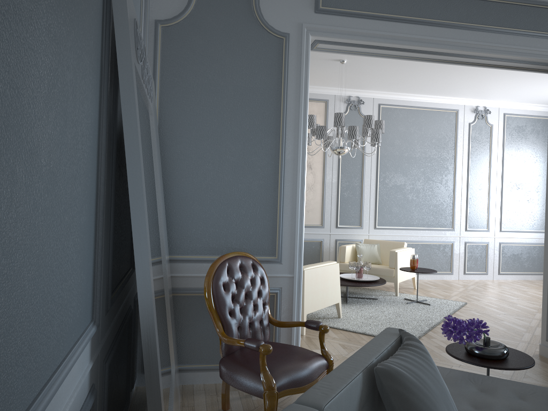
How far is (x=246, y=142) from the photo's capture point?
2.93m

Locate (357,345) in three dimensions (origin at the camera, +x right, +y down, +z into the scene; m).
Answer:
(0.66, 1.18, 3.75)

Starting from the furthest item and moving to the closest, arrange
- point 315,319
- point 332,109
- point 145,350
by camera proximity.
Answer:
1. point 332,109
2. point 315,319
3. point 145,350

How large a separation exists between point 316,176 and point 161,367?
5210 millimetres

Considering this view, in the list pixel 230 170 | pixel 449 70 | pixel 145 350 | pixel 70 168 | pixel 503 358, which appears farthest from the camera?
pixel 449 70

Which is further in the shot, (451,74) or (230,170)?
(451,74)

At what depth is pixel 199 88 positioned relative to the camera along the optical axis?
288 cm

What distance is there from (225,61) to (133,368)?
6.06ft

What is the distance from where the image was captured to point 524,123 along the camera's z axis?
741 cm

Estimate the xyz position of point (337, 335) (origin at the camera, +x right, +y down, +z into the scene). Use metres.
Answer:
(0.54, 1.17, 4.02)

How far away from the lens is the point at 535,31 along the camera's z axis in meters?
3.30

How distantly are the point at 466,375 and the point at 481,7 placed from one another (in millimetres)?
2417

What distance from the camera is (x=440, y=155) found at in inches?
281

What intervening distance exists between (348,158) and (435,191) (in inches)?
57.5

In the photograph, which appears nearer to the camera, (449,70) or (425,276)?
(449,70)

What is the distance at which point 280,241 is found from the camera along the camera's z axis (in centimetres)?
296

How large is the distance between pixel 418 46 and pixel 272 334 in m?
2.11

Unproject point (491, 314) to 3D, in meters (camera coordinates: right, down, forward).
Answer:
(2.28, 1.24, 4.98)

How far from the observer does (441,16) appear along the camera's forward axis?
3172 mm

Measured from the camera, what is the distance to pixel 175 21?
112 inches

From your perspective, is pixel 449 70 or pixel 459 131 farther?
pixel 459 131

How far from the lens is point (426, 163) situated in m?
7.10

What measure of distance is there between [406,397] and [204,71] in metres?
2.19
